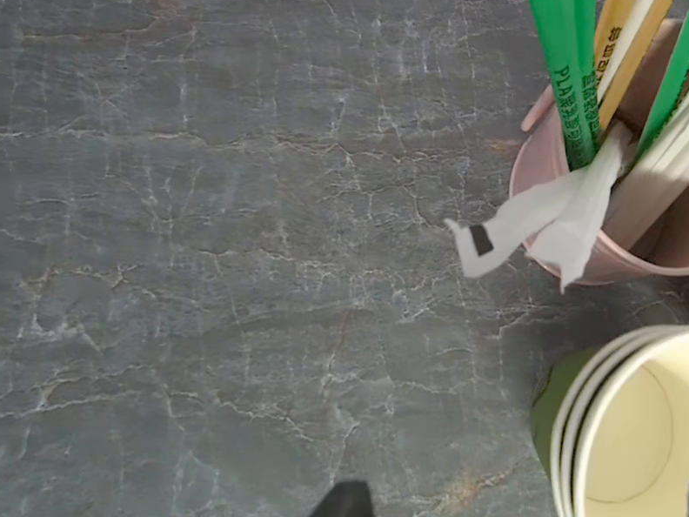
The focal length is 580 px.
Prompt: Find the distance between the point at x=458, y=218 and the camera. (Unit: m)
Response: 0.316 m

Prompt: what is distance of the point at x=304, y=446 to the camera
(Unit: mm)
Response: 316 mm

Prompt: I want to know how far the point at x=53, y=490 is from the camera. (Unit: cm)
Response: 32.7 cm

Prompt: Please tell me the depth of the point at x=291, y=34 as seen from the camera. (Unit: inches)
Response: 13.2 in

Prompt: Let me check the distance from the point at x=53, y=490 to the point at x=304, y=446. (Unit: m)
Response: 0.108 m

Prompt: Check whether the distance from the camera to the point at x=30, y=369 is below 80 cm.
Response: yep

